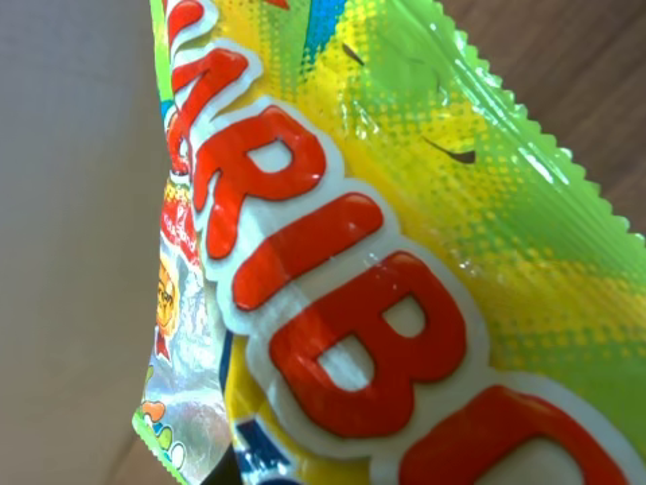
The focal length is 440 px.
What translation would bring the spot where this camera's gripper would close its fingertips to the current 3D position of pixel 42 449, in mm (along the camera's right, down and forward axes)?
(-268, 168, 313)

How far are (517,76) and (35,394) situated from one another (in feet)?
1.28

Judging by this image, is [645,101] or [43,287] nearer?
[645,101]

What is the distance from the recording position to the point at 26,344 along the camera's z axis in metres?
0.28

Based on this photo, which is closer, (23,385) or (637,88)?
(637,88)

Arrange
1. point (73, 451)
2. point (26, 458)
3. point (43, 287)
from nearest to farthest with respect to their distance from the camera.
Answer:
point (43, 287), point (26, 458), point (73, 451)

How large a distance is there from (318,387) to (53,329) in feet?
0.95

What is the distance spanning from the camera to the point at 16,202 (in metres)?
0.20

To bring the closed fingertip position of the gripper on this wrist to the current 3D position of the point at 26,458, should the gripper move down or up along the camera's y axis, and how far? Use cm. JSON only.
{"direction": "down", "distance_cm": 17.5}

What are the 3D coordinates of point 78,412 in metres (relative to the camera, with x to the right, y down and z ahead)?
(-0.228, 0.159, 0.392)

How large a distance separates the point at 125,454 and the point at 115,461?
0.03 m

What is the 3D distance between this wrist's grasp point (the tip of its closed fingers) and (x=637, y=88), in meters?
0.18

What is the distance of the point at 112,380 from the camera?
38.3 cm

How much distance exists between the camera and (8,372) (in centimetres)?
28.9

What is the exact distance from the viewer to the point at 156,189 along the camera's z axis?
0.24m

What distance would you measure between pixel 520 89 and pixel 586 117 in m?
0.03

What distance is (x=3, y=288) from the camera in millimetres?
231

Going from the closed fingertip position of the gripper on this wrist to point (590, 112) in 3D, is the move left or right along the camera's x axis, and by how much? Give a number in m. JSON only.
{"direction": "right", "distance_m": 0.116}

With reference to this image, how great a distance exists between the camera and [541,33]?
198 millimetres

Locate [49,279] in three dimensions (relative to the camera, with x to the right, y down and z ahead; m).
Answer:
(-0.161, 0.022, 0.246)

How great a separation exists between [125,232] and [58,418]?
241 mm

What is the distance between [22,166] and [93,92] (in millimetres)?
47

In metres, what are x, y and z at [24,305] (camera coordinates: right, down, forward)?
(-0.179, 0.038, 0.250)

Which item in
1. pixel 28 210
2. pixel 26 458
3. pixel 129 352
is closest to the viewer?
pixel 28 210

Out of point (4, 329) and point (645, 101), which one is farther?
point (4, 329)

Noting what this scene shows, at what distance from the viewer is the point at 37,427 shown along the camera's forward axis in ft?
1.21

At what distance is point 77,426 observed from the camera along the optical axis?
0.41 m
